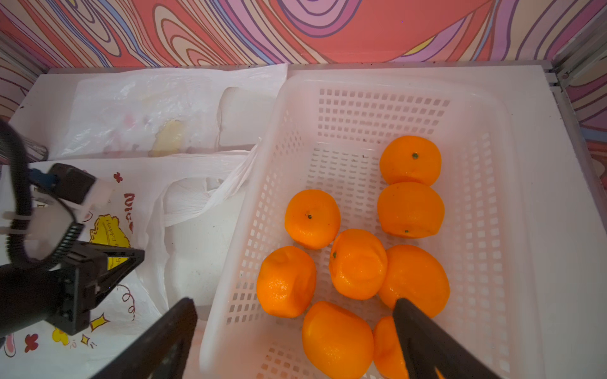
<question>Were the orange near (x=336, y=333) dragged directly toward the gripper, would it drift left or right in this view? Format: JSON</question>
<answer>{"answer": "left"}</answer>
<question>Relative to the orange near (x=336, y=333), is a rightward gripper move in the camera view a move toward or away from it? Format: JSON</question>
<answer>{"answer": "toward"}</answer>
